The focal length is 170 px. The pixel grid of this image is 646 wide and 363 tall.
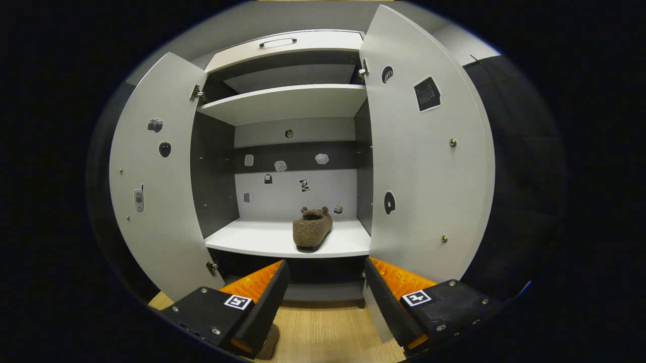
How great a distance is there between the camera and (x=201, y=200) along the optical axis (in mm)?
381

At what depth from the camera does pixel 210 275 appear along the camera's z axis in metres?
0.324

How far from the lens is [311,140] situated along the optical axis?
604 millimetres

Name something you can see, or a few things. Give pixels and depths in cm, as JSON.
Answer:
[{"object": "cabinet", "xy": [313, 228], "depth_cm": 37.0}]

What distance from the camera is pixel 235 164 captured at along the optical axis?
60.5 cm

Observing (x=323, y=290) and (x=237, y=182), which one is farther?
(x=237, y=182)

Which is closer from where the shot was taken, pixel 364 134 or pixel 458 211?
pixel 458 211

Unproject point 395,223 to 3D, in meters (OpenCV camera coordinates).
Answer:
(0.112, 0.068, 0.228)

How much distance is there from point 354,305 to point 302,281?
0.232 metres

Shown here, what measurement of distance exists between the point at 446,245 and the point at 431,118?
5.68 inches

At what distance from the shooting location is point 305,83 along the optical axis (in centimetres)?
54.5

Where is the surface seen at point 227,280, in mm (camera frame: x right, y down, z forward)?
(-348, 389, 404)

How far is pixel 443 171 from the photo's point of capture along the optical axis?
121 millimetres

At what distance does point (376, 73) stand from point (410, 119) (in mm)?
175

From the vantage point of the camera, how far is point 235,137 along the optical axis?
0.588m

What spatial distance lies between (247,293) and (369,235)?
41.2 centimetres

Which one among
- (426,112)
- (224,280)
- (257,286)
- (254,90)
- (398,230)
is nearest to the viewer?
(257,286)

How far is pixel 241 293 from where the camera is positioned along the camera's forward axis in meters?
0.078
